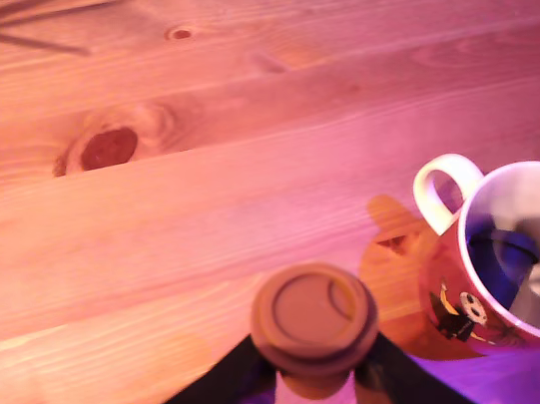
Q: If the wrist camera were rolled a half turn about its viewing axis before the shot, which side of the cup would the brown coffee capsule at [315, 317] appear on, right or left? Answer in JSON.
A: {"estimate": "right"}
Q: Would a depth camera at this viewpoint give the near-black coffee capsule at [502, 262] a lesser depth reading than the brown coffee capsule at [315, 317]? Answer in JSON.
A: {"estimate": "no"}
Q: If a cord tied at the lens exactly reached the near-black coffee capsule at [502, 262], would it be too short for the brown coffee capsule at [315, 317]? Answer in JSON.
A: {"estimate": "no"}
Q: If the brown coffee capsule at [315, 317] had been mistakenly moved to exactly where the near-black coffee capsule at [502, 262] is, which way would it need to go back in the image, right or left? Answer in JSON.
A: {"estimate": "left"}
